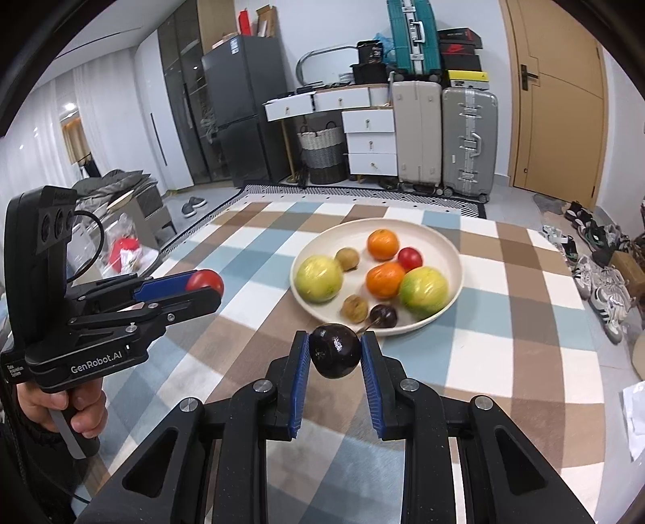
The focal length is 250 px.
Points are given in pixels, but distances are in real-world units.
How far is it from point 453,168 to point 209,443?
1652 mm

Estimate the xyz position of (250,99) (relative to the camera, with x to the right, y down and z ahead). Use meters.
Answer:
(-0.660, -1.421, 1.496)

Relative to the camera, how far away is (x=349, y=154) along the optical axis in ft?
5.191

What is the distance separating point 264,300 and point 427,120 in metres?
1.482

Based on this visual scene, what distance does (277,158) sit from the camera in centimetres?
190.4

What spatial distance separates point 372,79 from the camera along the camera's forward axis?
1.192m

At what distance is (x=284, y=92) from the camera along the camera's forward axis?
67.97 inches

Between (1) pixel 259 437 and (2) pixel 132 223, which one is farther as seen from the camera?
(2) pixel 132 223

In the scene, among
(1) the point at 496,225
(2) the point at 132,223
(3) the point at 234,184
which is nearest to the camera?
(1) the point at 496,225

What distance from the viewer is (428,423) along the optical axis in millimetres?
60

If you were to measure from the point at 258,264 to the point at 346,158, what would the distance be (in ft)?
5.483

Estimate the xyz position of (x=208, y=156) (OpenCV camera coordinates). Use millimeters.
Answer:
(-1360, -1318, 2178)

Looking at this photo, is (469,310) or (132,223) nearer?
(469,310)

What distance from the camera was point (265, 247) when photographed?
1.267ft

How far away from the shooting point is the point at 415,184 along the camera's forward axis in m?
1.528

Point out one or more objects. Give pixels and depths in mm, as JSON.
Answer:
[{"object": "plate", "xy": [448, 242], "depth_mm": 283}, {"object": "dark purple fruit", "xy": [336, 357], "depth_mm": 110}]

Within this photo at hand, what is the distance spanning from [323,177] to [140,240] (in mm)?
1357

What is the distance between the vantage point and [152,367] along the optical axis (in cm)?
22.7
